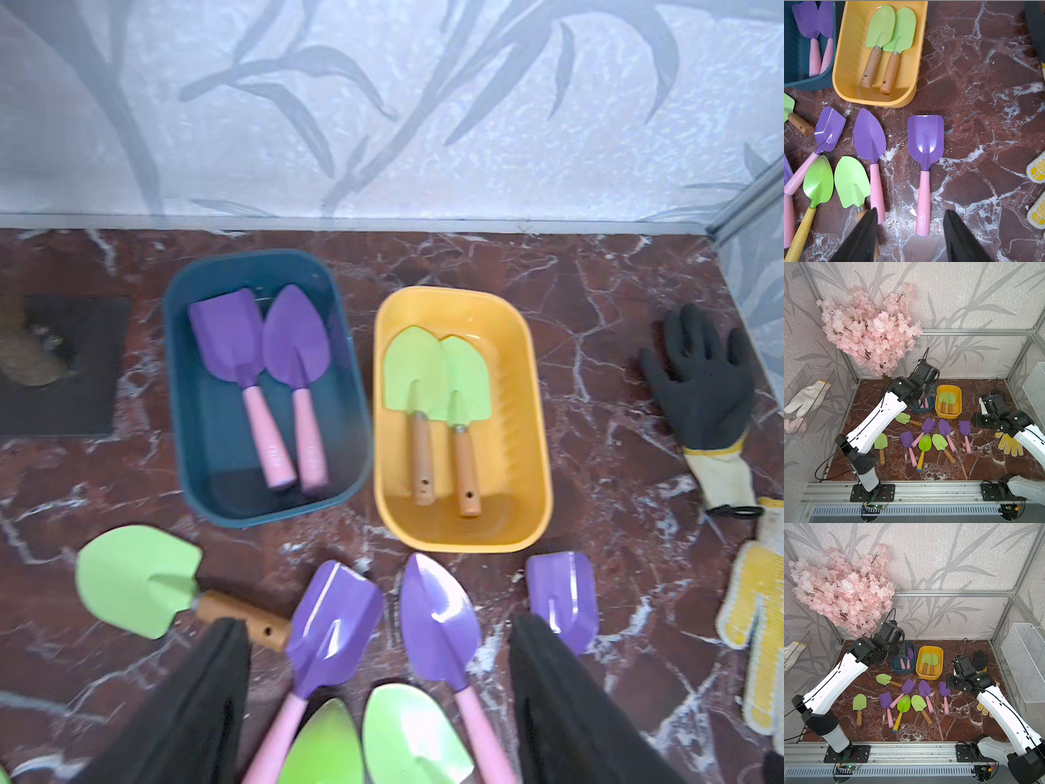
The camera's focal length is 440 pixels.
the yellow plastic tub at (511,436) range from camera: 480 mm
the yellow plastic tub at (511,436)–the spot at pixel (68,124) distance: 534 mm
distance between the spot at pixel (473,448) and the spot at pixel (2,91): 545 mm
true distance the spot at pixel (299,59) to the spot at pixel (76,65): 194 mm
the spot at pixel (299,59) depth from viewpoint: 402 mm
est. distance the spot at pixel (139,551) to the spot at pixel (299,575): 142 mm
depth of the spot at pixel (2,91): 378 mm
